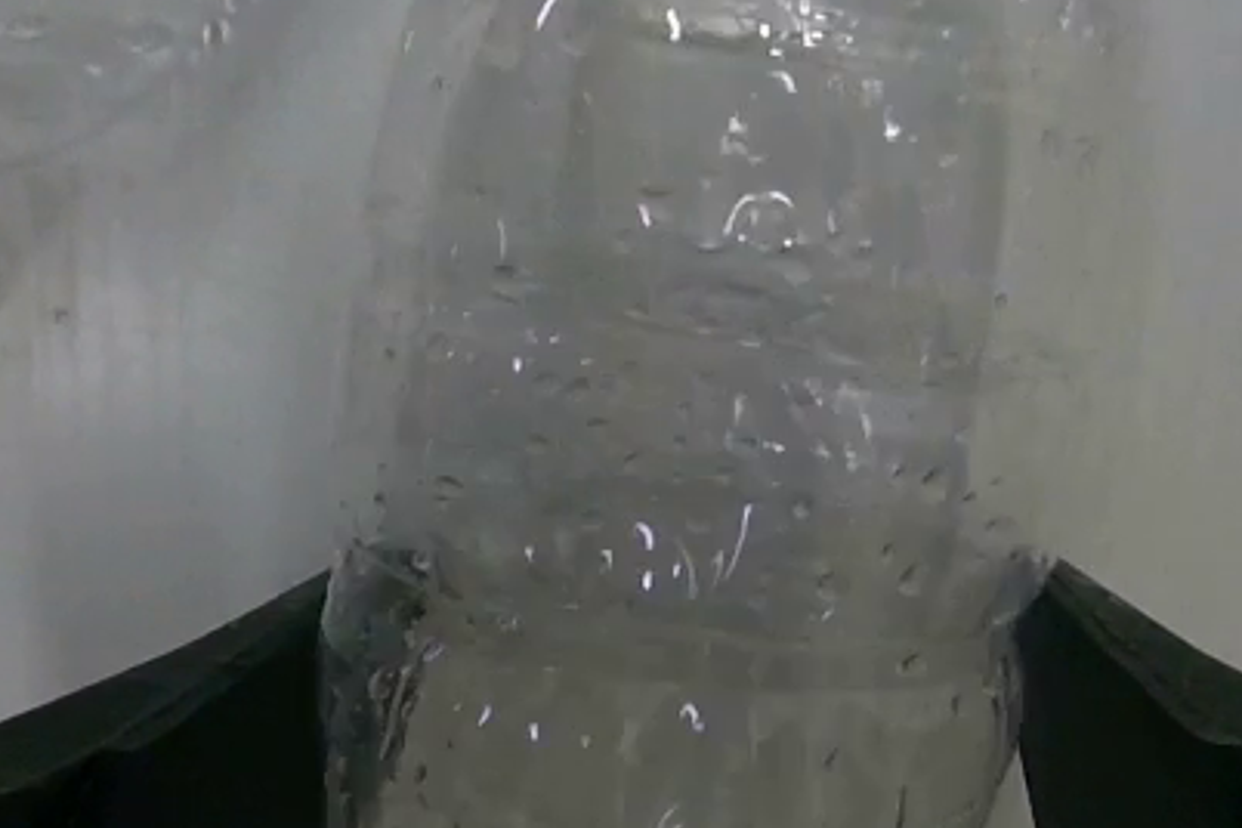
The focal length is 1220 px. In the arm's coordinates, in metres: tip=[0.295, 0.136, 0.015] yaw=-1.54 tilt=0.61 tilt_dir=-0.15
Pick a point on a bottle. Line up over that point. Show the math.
Bottle: pixel (684, 579)
Spot straight below the gripper: (702, 573)
Gap right in the image ~ -0.003 m
Gap up in the image ~ 0.004 m
Image right, in the arm's axes = (cos(yaw), sin(yaw)) = (cos(-1.54), sin(-1.54)) = (0.031, -1.000)
Image up, in the arm's axes = (-sin(yaw), cos(yaw)) = (1.000, 0.031)
Move = gap right * image right + gap up * image up = -0.003 * (0.031, -1.000) + 0.004 * (1.000, 0.031) = (0.004, 0.003) m
Goal = tip + move = (0.295, 0.136) + (0.004, 0.003) = (0.299, 0.139) m
Distance to move = sqrt(0.004**2 + 0.003**2) = 0.005 m
Lined up already (within 0.02 m)? 0.005 < 0.02, so yes
